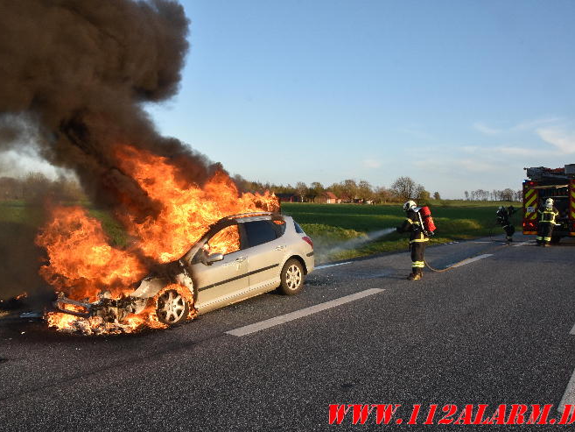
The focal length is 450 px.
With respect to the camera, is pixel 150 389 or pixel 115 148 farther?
pixel 115 148

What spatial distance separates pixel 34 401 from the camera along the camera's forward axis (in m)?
3.87

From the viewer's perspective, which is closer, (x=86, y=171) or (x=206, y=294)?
(x=206, y=294)

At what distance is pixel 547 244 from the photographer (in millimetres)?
17128

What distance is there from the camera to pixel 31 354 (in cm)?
509

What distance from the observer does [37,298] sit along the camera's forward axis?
793cm

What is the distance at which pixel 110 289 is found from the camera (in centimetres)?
590

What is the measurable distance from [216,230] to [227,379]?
3023 mm

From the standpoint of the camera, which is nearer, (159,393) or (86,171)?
(159,393)

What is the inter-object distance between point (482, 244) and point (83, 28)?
1576 cm

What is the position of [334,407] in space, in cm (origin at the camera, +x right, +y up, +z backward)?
(39, -158, -375)

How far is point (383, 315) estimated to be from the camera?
21.8ft

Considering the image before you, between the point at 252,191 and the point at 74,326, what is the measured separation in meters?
4.10

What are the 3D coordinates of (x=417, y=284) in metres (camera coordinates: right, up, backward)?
(2.62, -1.38, -9.18)

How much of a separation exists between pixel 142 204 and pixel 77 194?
68.7 inches

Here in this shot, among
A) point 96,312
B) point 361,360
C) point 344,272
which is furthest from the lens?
point 344,272

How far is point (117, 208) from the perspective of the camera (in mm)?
8143

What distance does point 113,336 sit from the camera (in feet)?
18.8

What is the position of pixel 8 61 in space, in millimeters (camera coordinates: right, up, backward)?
(-4141, 2283, -6723)

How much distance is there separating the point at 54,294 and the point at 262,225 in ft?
11.1

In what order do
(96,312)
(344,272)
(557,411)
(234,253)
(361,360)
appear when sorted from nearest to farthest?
1. (557,411)
2. (361,360)
3. (96,312)
4. (234,253)
5. (344,272)

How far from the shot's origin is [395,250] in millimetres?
16257

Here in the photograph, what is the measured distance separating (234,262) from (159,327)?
1488 mm
